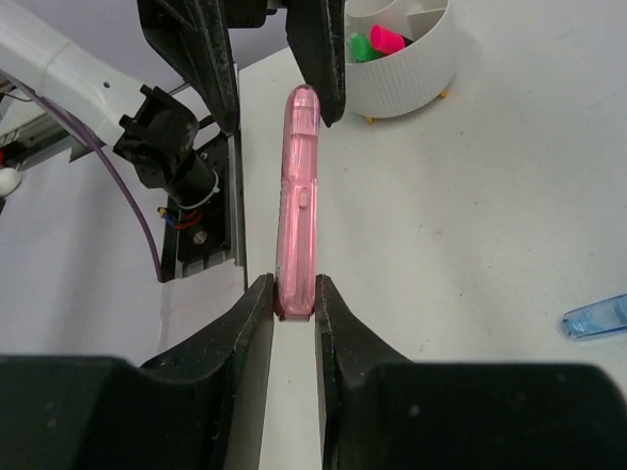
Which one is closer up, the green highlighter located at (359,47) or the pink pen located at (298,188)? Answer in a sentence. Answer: Of the pink pen located at (298,188) and the green highlighter located at (359,47), the one nearer the lens is the pink pen.
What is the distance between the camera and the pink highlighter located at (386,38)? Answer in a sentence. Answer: The estimated depth of the pink highlighter located at (386,38) from the camera is 15.6 inches.
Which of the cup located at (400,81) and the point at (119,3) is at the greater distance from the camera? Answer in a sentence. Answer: Of the cup located at (400,81) and the point at (119,3), the one farther from the camera is the point at (119,3).
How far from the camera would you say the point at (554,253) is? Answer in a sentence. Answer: The z-distance from the camera to the point at (554,253) is 13.3 inches.
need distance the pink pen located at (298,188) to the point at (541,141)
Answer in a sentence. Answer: Taking depth into account, the pink pen located at (298,188) and the point at (541,141) are 13.6 inches apart.
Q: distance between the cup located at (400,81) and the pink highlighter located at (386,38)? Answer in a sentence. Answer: Between the cup located at (400,81) and the pink highlighter located at (386,38), the distance is 1.9 inches.
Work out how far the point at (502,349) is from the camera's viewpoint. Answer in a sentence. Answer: The camera is separated from the point at (502,349) by 12.4 inches.
